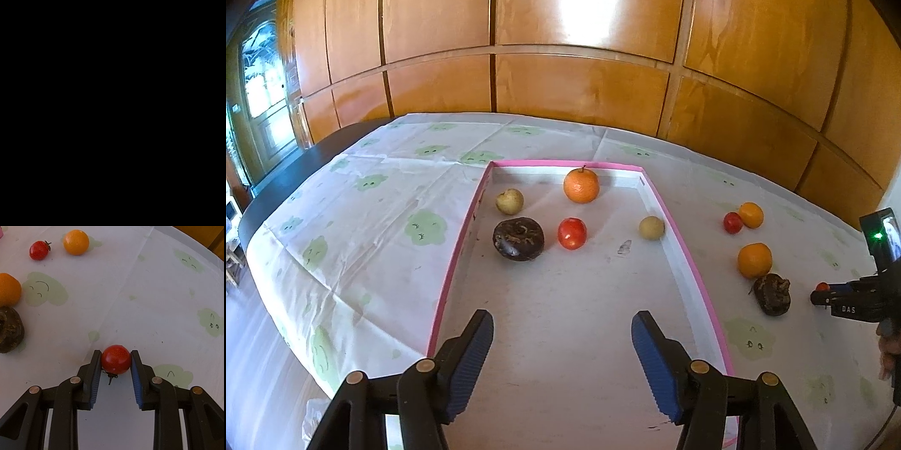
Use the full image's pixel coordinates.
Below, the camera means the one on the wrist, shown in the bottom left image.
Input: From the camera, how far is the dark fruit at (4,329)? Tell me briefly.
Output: 9.3 cm or so.
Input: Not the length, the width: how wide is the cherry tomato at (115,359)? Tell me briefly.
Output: About 2.6 cm.
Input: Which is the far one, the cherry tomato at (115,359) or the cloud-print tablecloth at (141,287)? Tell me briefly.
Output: Probably the cloud-print tablecloth.
